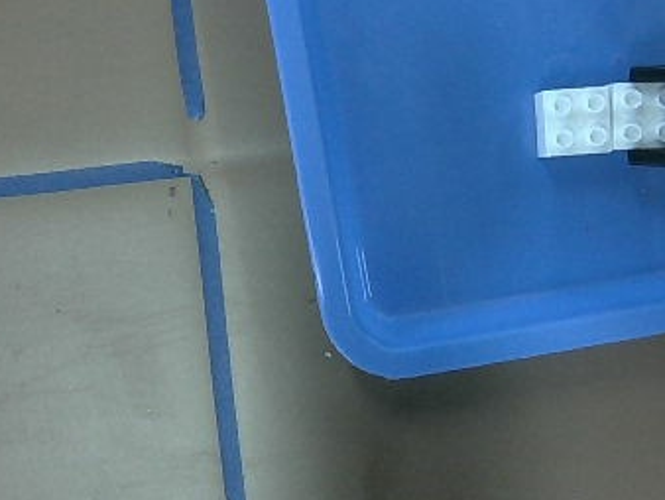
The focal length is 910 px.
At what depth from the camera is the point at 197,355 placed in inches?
18.22

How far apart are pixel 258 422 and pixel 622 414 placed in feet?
0.61

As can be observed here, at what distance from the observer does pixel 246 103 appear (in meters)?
0.45

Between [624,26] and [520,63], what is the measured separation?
5.6 centimetres

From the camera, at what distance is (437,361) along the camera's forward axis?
0.43 metres

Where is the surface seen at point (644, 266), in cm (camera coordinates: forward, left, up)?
(45.6, -15.7, -0.8)

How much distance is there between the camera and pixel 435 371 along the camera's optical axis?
1.416 ft

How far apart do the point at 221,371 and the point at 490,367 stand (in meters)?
0.14

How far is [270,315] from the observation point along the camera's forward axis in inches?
18.14

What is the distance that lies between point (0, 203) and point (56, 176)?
0.03 m

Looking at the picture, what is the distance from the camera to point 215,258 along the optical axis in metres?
0.46

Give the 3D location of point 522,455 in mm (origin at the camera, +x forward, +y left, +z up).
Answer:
(466, -97, -104)

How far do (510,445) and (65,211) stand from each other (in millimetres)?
253

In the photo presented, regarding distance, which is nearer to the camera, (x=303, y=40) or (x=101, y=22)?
(x=303, y=40)

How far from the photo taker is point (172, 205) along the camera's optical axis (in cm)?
45.6

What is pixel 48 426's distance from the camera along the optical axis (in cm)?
46.7

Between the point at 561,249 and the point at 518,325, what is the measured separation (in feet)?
0.16

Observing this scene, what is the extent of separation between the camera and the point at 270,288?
1.507 ft

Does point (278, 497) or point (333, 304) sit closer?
point (333, 304)

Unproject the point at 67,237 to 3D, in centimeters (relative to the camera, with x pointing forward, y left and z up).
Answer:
(45.8, 13.2, 0.7)
